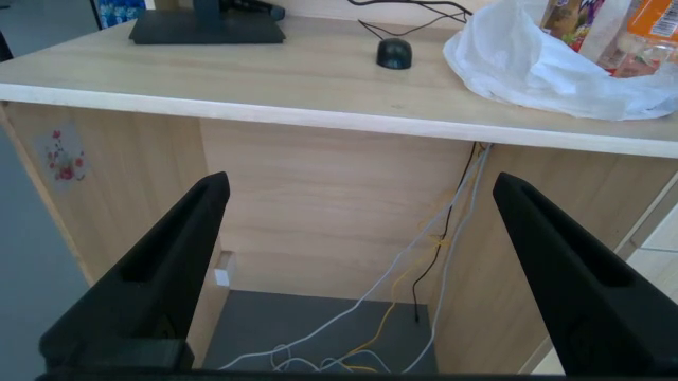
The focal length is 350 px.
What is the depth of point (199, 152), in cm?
87.5
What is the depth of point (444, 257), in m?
1.080
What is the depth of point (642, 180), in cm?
43.6
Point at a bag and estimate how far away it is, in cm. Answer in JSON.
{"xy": [516, 65], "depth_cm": 36.2}
